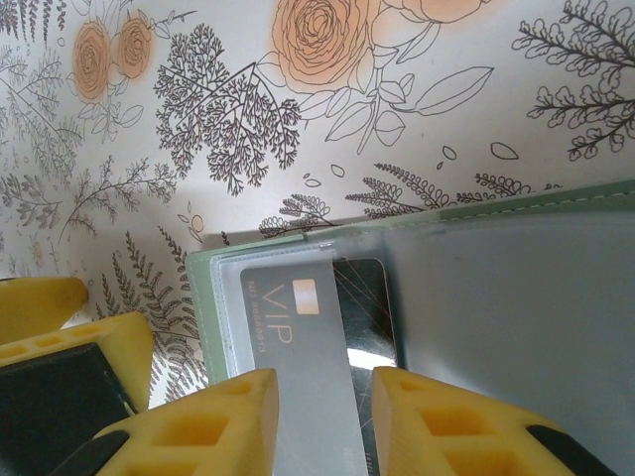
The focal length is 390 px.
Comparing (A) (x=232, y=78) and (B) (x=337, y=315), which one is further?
(A) (x=232, y=78)

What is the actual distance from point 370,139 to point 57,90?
21.1cm

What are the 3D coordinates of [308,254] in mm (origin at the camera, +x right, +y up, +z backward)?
(-4, -5, -121)

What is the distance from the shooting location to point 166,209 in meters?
0.174

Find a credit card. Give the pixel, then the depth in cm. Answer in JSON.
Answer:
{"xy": [299, 328], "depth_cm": 12.5}

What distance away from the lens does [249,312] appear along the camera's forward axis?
13.7 cm

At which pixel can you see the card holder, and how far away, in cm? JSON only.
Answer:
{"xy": [206, 308], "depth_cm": 15.3}

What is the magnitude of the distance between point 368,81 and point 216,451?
9.9 cm

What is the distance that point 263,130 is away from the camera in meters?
0.137

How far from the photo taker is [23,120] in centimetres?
25.7

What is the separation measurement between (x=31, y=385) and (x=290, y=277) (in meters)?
0.080

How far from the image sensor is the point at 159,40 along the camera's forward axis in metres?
0.166

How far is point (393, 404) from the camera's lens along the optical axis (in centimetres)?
7.2

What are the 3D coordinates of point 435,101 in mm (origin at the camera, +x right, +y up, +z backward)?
(30, 36, -102)

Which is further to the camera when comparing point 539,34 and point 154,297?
point 154,297

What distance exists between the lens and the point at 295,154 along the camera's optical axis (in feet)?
0.426

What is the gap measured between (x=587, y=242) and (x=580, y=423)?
41mm

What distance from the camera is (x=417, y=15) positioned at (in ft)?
0.336

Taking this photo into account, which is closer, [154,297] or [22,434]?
[22,434]
